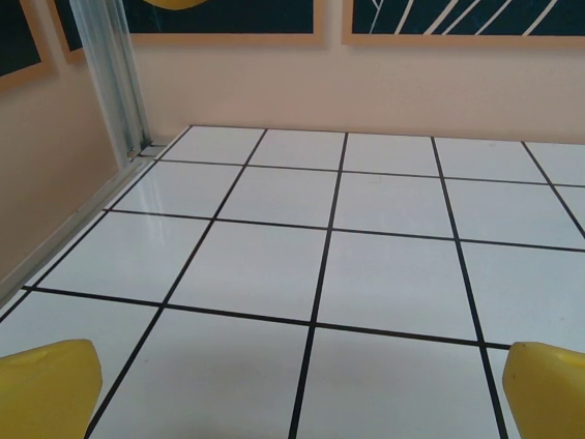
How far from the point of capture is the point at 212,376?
0.745 ft

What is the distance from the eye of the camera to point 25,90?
1.232 feet

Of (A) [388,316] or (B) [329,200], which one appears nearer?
(A) [388,316]

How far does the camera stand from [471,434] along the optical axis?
19.6 centimetres

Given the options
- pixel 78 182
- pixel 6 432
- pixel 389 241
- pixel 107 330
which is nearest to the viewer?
pixel 6 432

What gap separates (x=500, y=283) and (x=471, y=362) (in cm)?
7.5

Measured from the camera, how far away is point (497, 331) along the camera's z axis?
0.24 m

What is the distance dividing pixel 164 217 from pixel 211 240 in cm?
5.8

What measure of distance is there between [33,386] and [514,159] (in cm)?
46.0

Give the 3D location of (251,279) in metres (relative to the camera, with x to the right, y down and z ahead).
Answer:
(-0.029, 0.042, 0.290)

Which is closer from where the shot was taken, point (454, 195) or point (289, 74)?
point (454, 195)

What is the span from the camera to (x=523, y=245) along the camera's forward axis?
0.31m

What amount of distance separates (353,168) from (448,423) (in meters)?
0.27

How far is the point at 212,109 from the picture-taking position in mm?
514

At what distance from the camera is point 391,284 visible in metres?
0.28

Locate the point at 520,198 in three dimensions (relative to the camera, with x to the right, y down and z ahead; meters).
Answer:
(0.205, -0.019, 0.365)

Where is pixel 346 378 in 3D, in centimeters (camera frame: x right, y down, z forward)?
(2.9, 8.6, 22.3)

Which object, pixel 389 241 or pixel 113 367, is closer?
pixel 113 367

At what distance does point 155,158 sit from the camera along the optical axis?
45.3cm

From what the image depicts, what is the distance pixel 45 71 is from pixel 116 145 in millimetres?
129

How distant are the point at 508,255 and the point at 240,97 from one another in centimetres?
34.7

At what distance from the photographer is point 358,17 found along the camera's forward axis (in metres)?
0.43

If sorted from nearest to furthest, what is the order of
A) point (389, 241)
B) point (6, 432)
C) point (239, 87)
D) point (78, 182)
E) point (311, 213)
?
point (6, 432)
point (389, 241)
point (311, 213)
point (78, 182)
point (239, 87)
